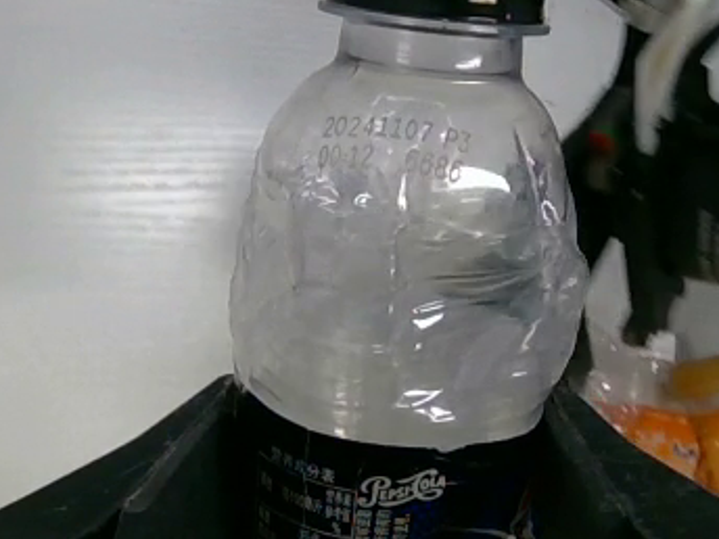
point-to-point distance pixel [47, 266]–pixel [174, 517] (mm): 289
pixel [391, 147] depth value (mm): 113
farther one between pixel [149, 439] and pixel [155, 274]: pixel [155, 274]
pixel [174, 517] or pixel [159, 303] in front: pixel [174, 517]
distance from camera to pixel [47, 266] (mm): 366
